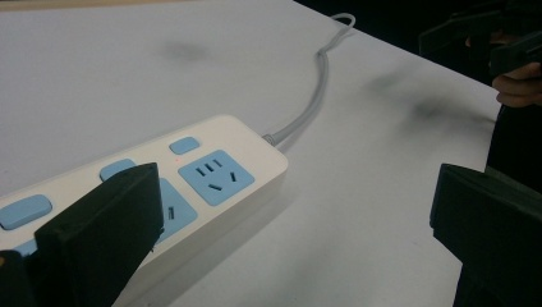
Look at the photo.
| distance from camera to the strip located at (210, 173) | 0.170 m |
| camera-to-pixel (217, 141) distance | 0.193 m |
| camera distance difference pixel (192, 24) vs pixel (376, 152) | 0.127 m |
| pixel (430, 204) farther than pixel (5, 147) by | 0.049 m |
| dist the strip located at (210, 173) to pixel (376, 152) | 0.173 m |
| viewer distance to pixel (68, 110) | 0.222 m |
| Distance (pixel (68, 110), pixel (192, 24)) | 0.236 m |
